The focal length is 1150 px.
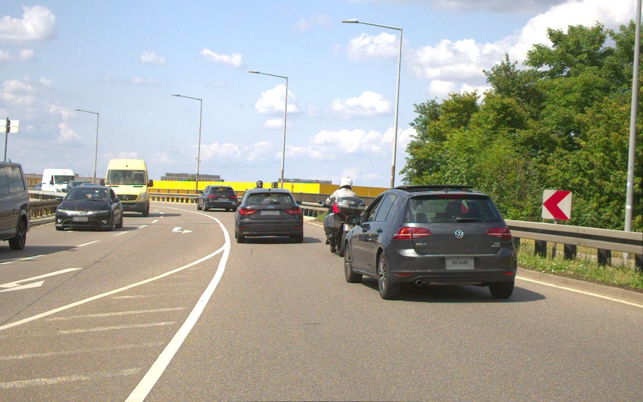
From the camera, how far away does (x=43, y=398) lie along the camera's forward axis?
809 cm

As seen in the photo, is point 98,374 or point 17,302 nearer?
point 98,374

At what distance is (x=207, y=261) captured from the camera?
2254cm

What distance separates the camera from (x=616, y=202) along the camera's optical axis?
3605 centimetres

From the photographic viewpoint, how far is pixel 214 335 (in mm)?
11465

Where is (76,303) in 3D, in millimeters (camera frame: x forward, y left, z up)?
(14469, 3066, -1331)

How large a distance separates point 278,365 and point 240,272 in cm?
1018

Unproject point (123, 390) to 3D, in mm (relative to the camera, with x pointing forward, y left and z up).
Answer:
(8434, 1443, -1411)

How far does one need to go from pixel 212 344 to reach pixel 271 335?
691 mm

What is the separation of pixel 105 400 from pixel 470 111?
135ft

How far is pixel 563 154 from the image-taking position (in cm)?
3807

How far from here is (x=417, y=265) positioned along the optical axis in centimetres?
1386

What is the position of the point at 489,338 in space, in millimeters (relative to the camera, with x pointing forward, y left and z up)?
(11375, -1686, -1397)

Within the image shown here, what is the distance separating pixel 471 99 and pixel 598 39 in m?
6.71

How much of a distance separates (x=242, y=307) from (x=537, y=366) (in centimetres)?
532

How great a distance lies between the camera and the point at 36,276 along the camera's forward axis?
1873 centimetres

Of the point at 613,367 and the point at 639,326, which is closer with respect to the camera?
the point at 613,367

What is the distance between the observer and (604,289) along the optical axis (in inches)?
637

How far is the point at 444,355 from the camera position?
33.7 ft

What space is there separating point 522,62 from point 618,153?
12.1 m

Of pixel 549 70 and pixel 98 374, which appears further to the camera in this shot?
pixel 549 70

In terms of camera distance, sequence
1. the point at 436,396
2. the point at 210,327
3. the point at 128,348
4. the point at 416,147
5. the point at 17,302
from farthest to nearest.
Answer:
the point at 416,147 > the point at 17,302 > the point at 210,327 > the point at 128,348 > the point at 436,396

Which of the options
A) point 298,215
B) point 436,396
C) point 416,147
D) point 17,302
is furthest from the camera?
point 416,147
